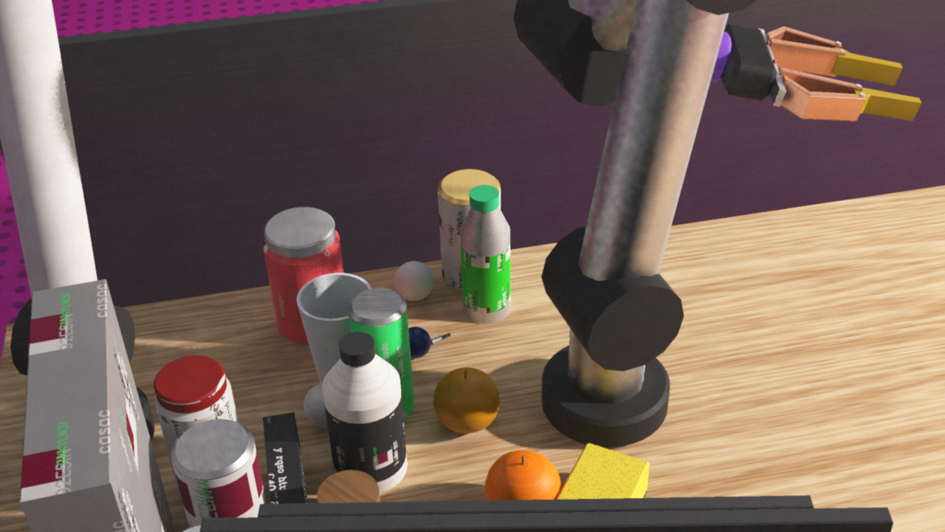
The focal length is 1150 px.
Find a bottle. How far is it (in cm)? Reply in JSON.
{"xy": [365, 413], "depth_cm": 97.6}
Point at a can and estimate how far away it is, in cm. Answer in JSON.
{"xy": [218, 471], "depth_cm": 90.1}
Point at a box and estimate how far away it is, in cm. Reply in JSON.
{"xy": [86, 422], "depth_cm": 73.9}
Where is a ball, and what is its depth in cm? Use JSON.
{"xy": [418, 342], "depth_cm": 116.0}
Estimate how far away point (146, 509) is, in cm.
84.9
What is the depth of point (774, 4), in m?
1.479
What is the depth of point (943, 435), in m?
1.077
